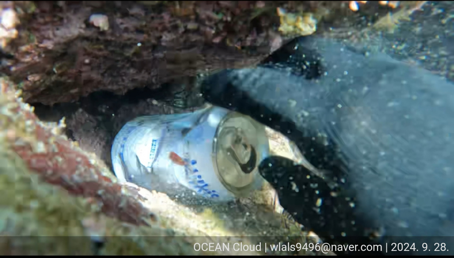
Of the spot at (410, 162) and the spot at (204, 6), the camera is closer to the spot at (204, 6).
The photo places the can top lid at a depth of 228 millimetres.
The estimated depth of the crushed aluminum can from the camera is 212 millimetres.
